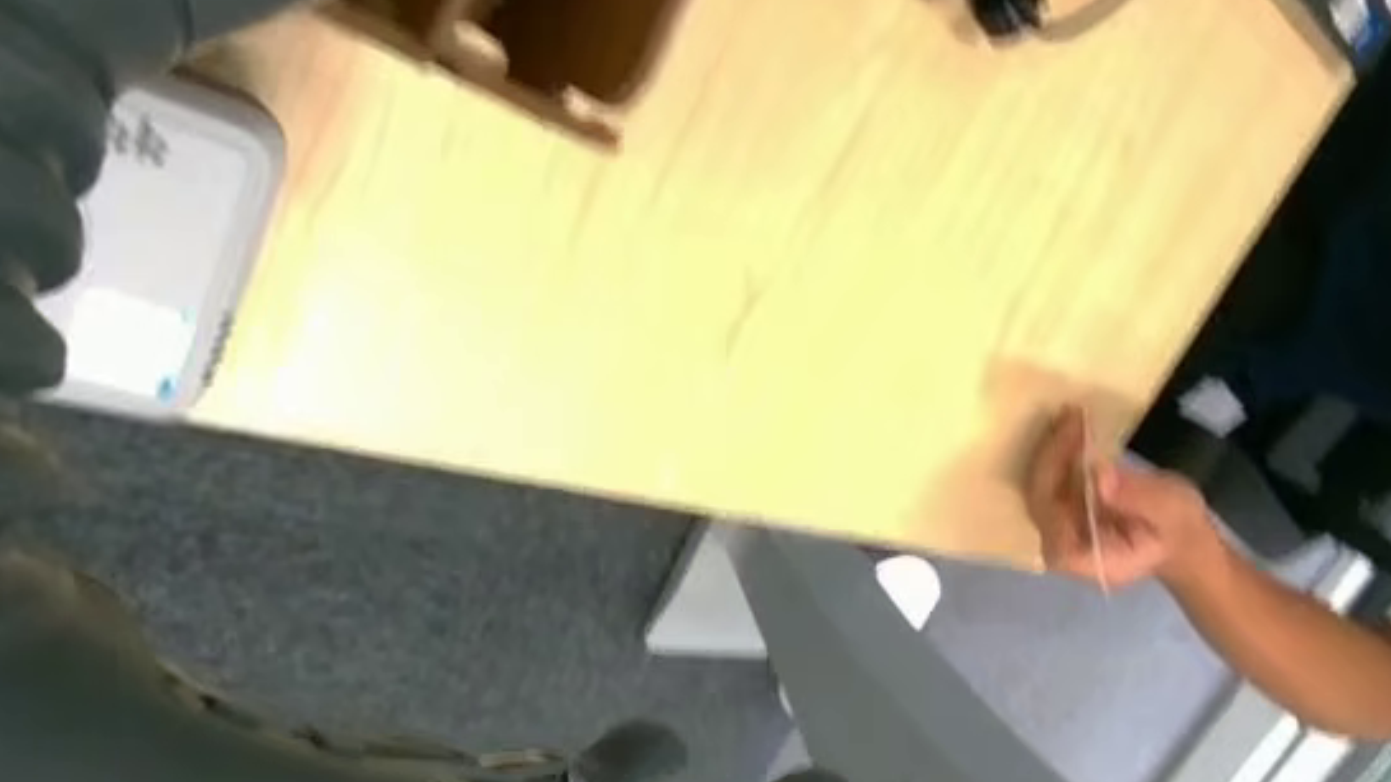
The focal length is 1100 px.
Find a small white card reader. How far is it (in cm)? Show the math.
Position in the image: (159, 245)
Edges: (100, 405), (220, 88)
Apparent span = sqrt((220 - 100)**2 + (405 - 88)**2) = 339 px
True span ~ 8.3 cm
Depth = focal length * true span / apparent span = 1100 * 8.3 / 339 = 26.9 cm
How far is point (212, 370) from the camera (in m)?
0.28
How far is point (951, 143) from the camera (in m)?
0.41
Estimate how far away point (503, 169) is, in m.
0.33
